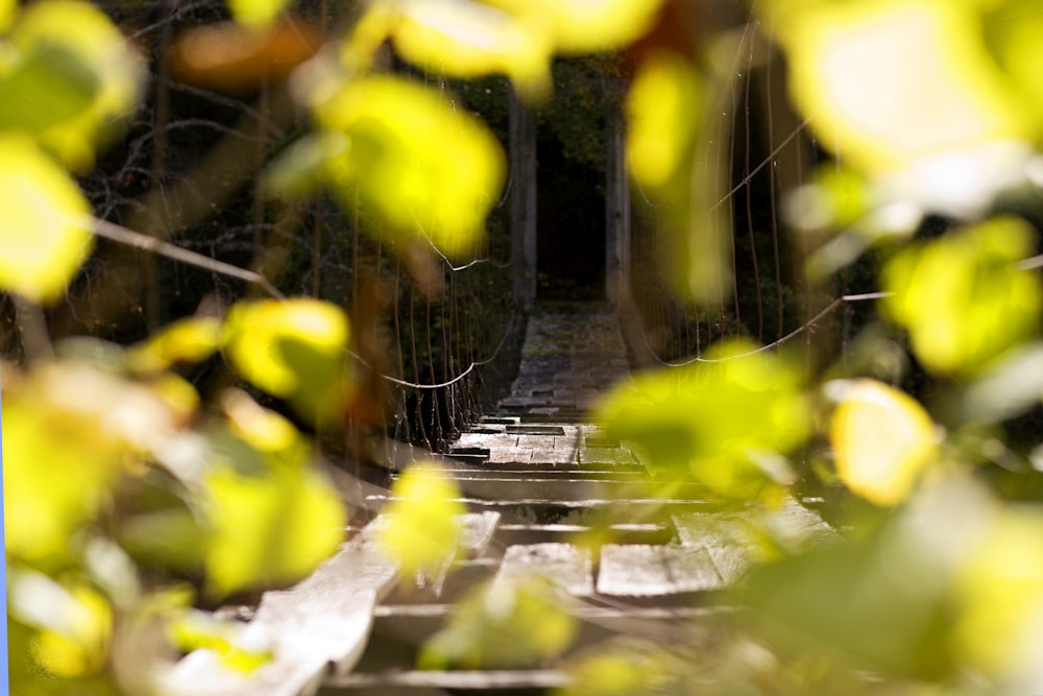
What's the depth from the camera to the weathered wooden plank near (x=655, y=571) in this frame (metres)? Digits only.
3.03
